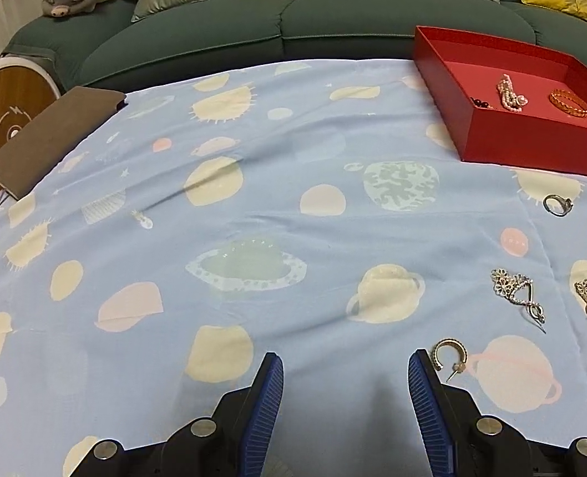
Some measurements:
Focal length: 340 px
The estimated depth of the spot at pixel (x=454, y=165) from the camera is 22.7 centimeters.
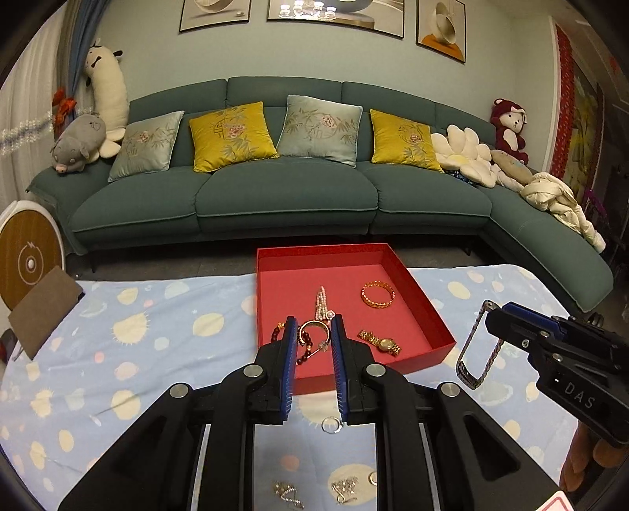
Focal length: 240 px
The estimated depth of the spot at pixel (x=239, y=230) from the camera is 88.2 centimeters.
